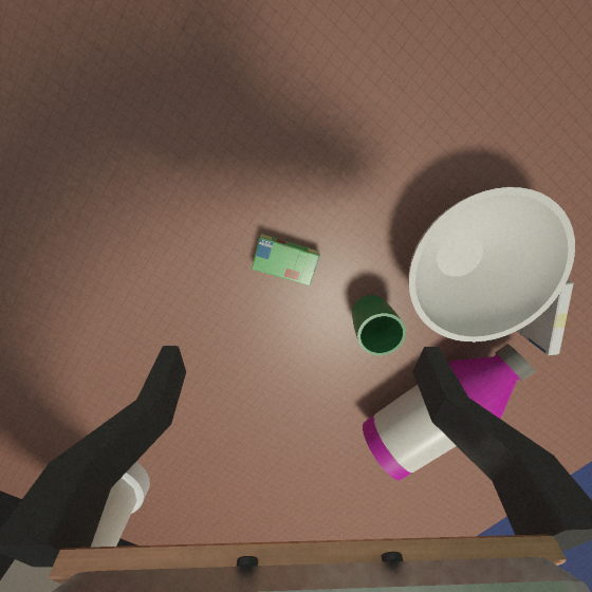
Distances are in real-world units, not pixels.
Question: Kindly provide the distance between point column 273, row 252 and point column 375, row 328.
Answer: 119 mm

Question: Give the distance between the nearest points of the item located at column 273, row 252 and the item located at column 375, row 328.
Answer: 46 mm

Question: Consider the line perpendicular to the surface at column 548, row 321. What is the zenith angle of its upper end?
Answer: 90 degrees

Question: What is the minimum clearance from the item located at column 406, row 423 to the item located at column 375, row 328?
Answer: 63 mm

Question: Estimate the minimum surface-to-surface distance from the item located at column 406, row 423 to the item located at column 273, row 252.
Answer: 144 mm

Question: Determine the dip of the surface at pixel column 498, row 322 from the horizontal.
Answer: 67 degrees

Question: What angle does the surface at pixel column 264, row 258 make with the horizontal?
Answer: 0 degrees

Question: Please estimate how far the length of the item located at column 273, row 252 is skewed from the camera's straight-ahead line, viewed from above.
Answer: 73 degrees

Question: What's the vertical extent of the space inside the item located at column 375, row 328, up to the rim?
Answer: 39 mm

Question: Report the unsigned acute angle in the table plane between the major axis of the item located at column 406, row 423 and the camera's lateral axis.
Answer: 45 degrees

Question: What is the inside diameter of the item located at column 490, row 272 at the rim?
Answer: 106 mm

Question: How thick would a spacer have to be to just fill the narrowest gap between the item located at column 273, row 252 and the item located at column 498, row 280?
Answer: 69 mm

